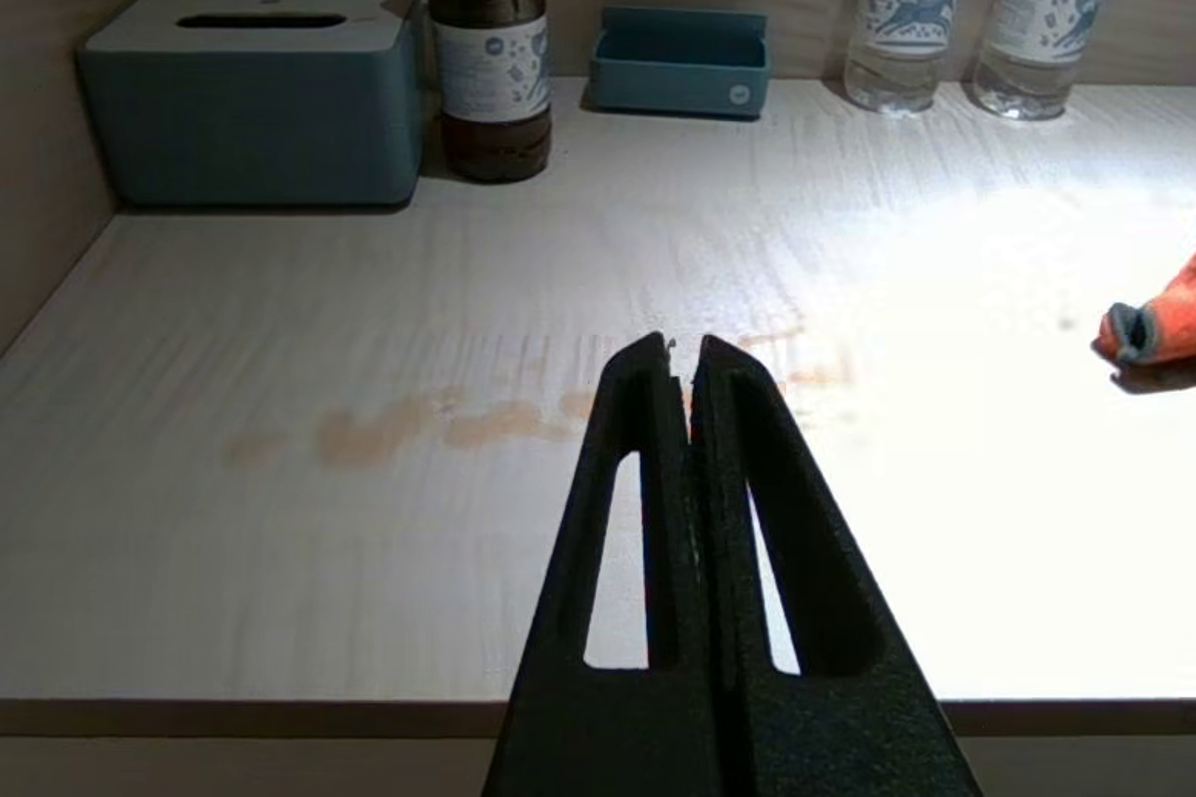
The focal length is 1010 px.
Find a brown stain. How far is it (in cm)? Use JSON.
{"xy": [361, 444], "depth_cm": 40.2}
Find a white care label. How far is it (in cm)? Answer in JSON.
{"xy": [490, 60], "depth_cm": 53.1}
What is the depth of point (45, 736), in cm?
31.7
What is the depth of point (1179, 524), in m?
0.372
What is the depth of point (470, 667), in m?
0.320
